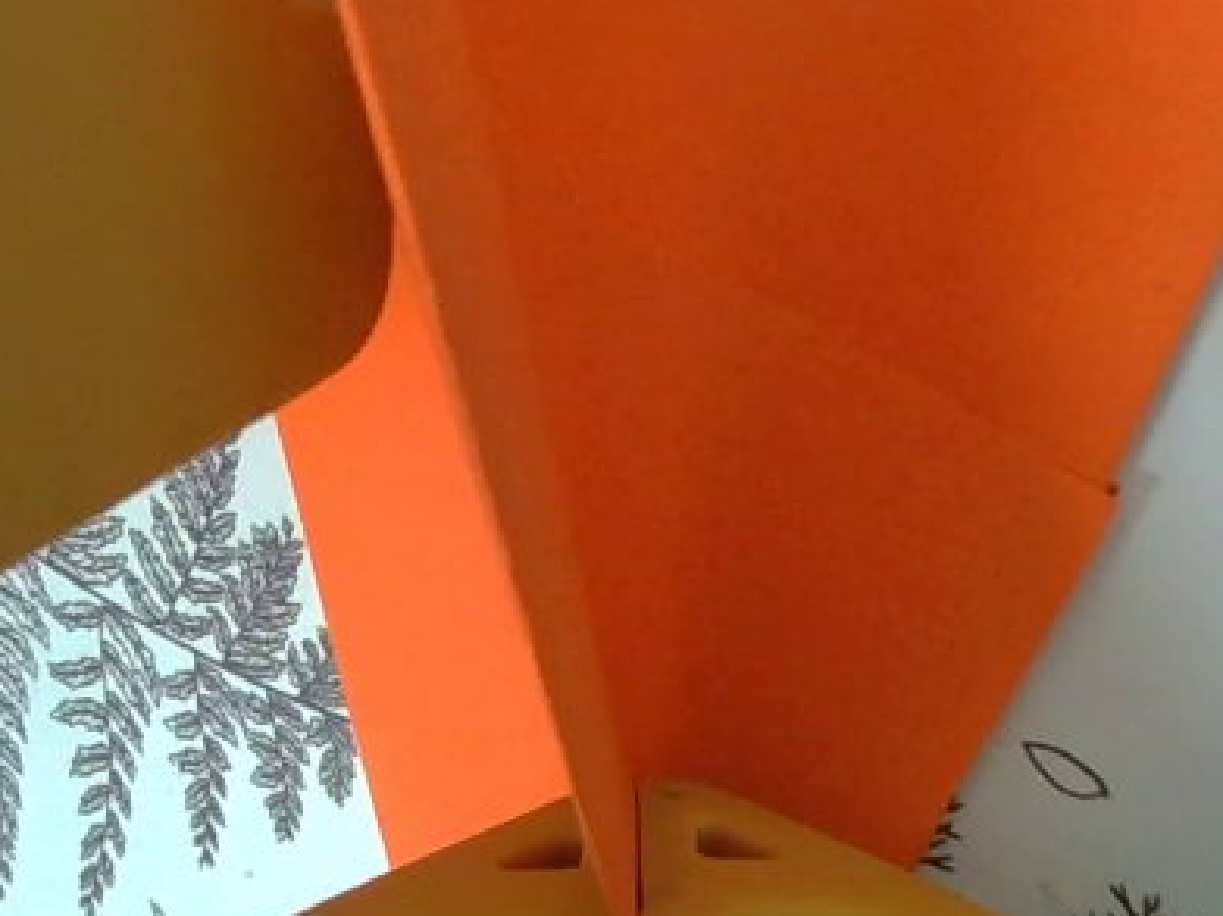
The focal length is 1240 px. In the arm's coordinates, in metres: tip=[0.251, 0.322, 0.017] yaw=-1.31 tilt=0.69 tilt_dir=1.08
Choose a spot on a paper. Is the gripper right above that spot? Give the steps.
Paper: at (880, 279)
Going straight down, the gripper lands at: (660, 837)
Gap right in the image: about 0.019 m
Gap up in the image: about 0.043 m
Image right, in the arm's axes = (cos(yaw), sin(yaw)) = (cos(-1.31), sin(-1.31)) = (0.258, -0.966)
Image up, in the arm's axes = (-sin(yaw), cos(yaw)) = (0.966, 0.258)
Move = gap right * image right + gap up * image up = 0.019 * (0.258, -0.966) + 0.043 * (0.966, 0.258) = (0.046, -0.007) m
New position = tip + move = (0.251, 0.322) + (0.046, -0.007) = (0.297, 0.315) m
Length of the move = sqrt(0.046^2 + (-0.007)^2) = 0.047 m
Lined up (within 0.02 m)? 0.047 >= 0.02, so no
